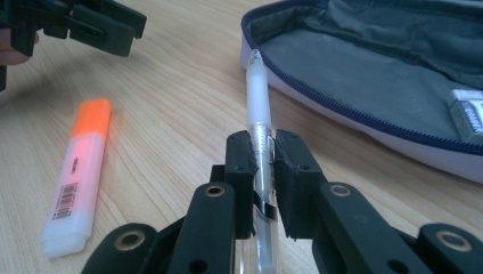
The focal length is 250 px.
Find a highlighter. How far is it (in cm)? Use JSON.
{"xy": [67, 230], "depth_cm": 13.9}
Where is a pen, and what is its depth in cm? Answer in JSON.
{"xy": [259, 118], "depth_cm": 9.8}
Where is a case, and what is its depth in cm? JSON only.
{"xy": [371, 59], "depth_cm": 21.6}
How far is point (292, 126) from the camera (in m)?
0.188
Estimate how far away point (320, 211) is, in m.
0.067
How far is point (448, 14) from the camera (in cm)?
19.5
